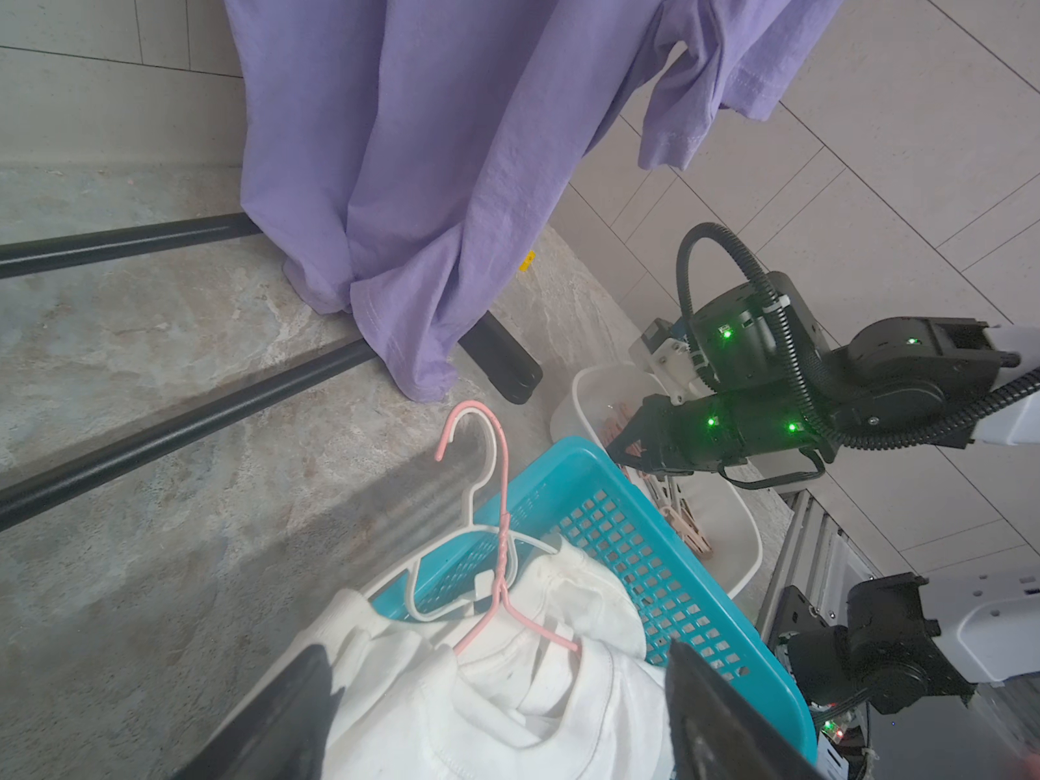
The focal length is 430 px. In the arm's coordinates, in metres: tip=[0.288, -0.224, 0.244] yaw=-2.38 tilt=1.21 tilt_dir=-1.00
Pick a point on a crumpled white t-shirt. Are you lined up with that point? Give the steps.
Crumpled white t-shirt: pixel (407, 701)
Going straight down, the gripper lands at: (377, 716)
Gap right in the picture ≈ 0.012 m
Gap up in the picture ≈ 0.005 m
Picture right, in the arm's axes = (cos(yaw), sin(yaw)) = (cos(-2.38), sin(-2.38)) = (-0.724, -0.690)
Picture up, in the arm's axes = (-sin(yaw), cos(yaw)) = (0.690, -0.724)
Move = gap right × picture right + gap up × picture up = 0.012 × (-0.724, -0.690) + 0.005 × (0.690, -0.724) = (-0.005, -0.012) m
Goal = tip + move = (0.288, -0.224) + (-0.005, -0.012) = (0.283, -0.236) m
Distance to move = √((-0.005)² + (-0.012)²) = 0.013 m
Lined up (within 0.02 m)? 0.013 < 0.02, so yes
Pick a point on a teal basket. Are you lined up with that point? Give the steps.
Teal basket: pixel (610, 541)
Going straight down, the gripper lands at: (377, 716)
Gap right in the picture ≈ 0.184 m
Gap up in the picture ≈ 0.126 m
Picture right, in the arm's axes = (cos(yaw), sin(yaw)) = (cos(-2.38), sin(-2.38)) = (-0.724, -0.690)
Picture up, in the arm's axes = (-sin(yaw), cos(yaw)) = (0.690, -0.724)
Move = gap right × picture right + gap up × picture up = 0.184 × (-0.724, -0.690) + 0.126 × (0.690, -0.724) = (-0.046, -0.218) m
Goal = tip + move = (0.288, -0.224) + (-0.046, -0.218) = (0.242, -0.442) m
Distance to move = √((-0.046)² + (-0.218)²) = 0.223 m
Lined up (within 0.02 m)? 0.223 ≥ 0.02, so no
